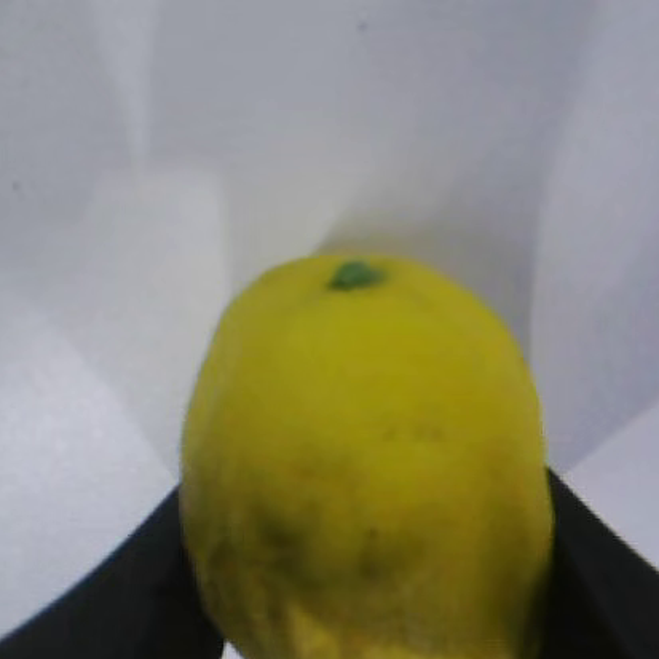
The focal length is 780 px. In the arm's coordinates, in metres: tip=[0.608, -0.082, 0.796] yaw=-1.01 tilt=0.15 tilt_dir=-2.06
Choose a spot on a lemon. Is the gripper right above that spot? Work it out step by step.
Lemon: at (367, 495)
Spot straight below the gripper: (366, 517)
Error right in the image ≈ -0.003 m
Error up in the image ≈ 0.030 m
Image right, in the arm's axes = (cos(yaw), sin(yaw)) = (cos(-1.01), sin(-1.01)) = (0.532, -0.847)
Image up, in the arm's axes = (-sin(yaw), cos(yaw)) = (0.847, 0.532)
Move = error right × image right + error up × image up = -0.003 × (0.532, -0.847) + 0.030 × (0.847, 0.532) = (0.024, 0.019) m
Target = tip + move = (0.608, -0.082) + (0.024, 0.019) = (0.632, -0.063) m
Distance to move = √(0.024² + 0.019²) = 0.031 m
Lined up (within 0.02 m)? 0.031 ≥ 0.02, so no
